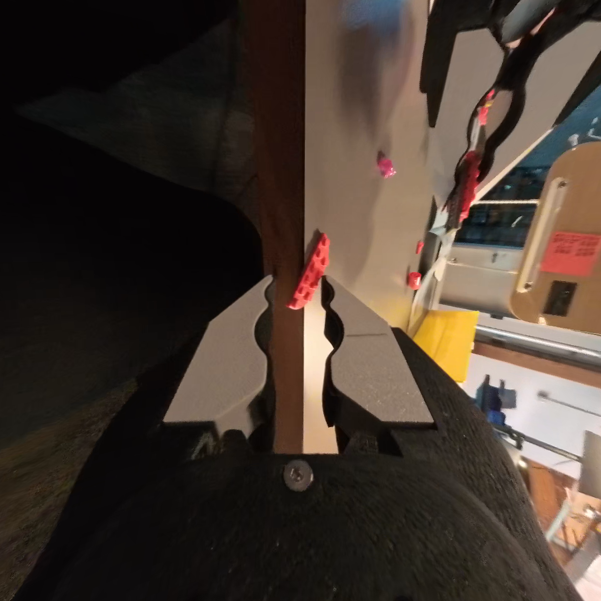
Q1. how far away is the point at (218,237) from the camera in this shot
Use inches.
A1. about 8.0 inches

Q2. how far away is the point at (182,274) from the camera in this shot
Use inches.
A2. about 7.3 inches

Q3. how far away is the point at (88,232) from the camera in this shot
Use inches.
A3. about 5.3 inches

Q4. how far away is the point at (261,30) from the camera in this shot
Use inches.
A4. about 4.4 inches

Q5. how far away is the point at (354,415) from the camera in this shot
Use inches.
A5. about 2.7 inches

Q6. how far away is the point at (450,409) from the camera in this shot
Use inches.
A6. about 2.6 inches

